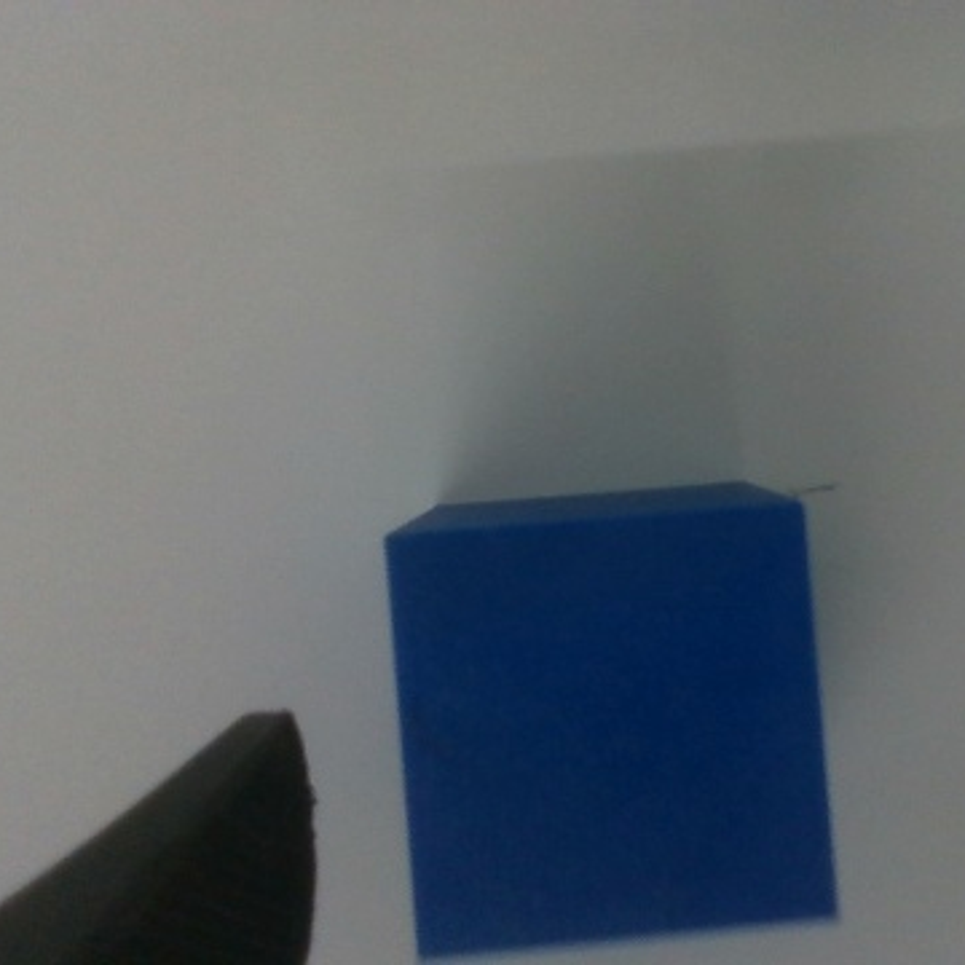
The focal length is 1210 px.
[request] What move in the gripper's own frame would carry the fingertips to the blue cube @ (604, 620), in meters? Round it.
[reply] 0.01m left, then 0.01m up, then 0.02m forward
